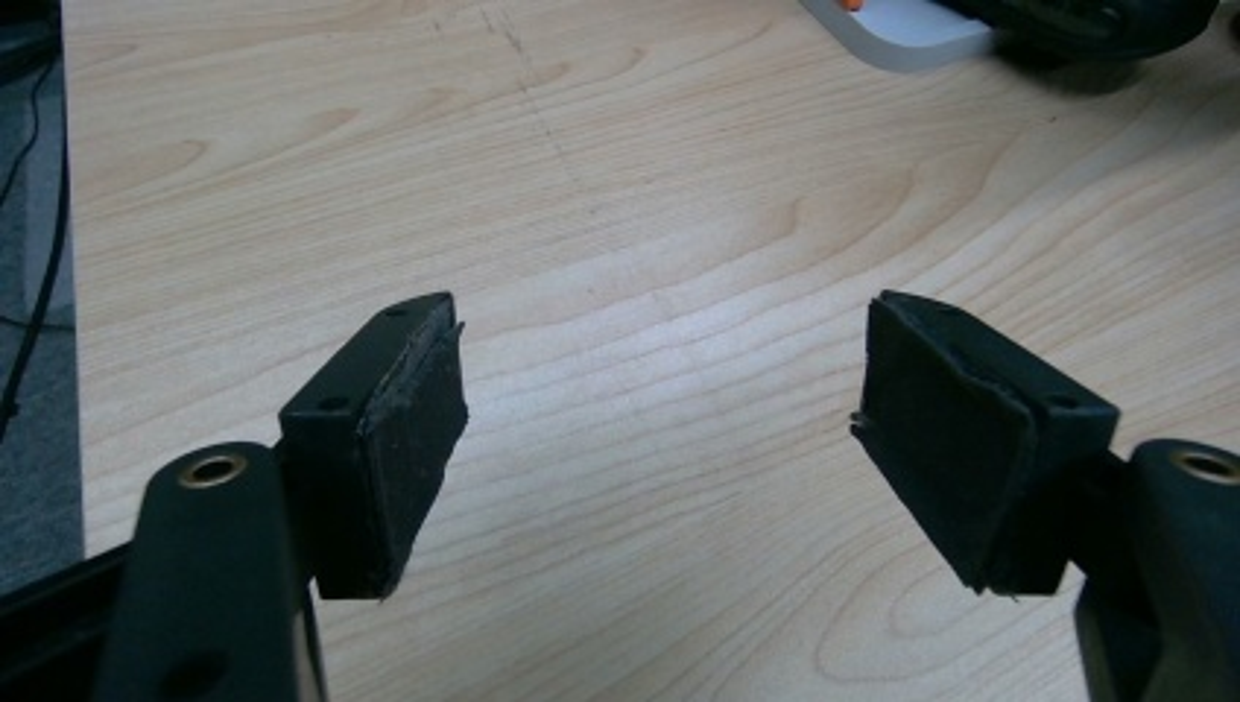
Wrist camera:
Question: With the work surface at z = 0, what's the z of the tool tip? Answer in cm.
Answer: 7.0

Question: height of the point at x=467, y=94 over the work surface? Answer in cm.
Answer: 0.0

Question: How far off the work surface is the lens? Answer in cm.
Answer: 16.0

